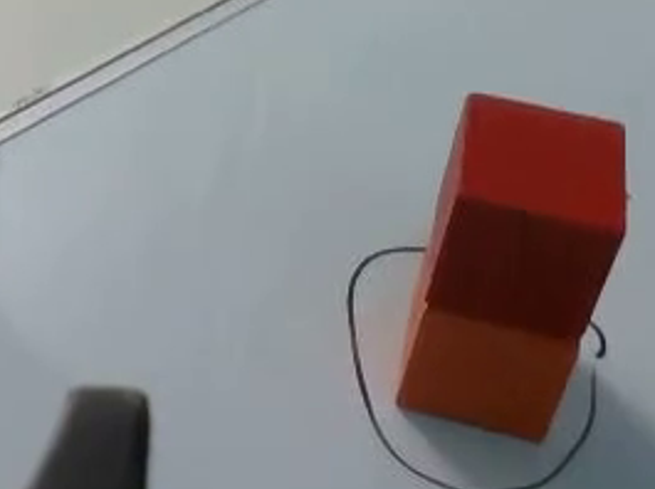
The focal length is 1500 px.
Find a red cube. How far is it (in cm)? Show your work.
Pixel: (530, 211)
Endpoints: (507, 324), (555, 112)
Size in pixels = √((555 − 507)² + (324 − 112)²) = 217 px
Real size ≈ 6.8 cm
Distance from the camera = focal length × real size / size in pixels = 1500 × 6.8 / 217 = 47.0 cm
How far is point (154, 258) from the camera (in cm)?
55.7
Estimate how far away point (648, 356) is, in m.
0.53
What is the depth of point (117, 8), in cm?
68.2
